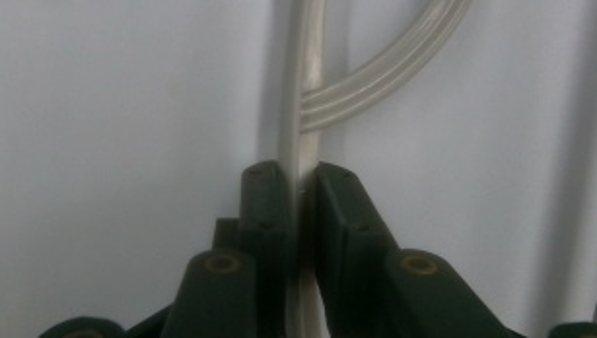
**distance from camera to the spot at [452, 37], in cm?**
about 11.9 cm

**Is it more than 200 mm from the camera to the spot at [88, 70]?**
nope

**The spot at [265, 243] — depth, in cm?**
about 7.0 cm

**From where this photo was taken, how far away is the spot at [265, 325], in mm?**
about 72 mm

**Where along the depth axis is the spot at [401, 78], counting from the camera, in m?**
about 0.104 m

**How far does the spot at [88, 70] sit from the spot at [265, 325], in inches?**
about 3.3 in

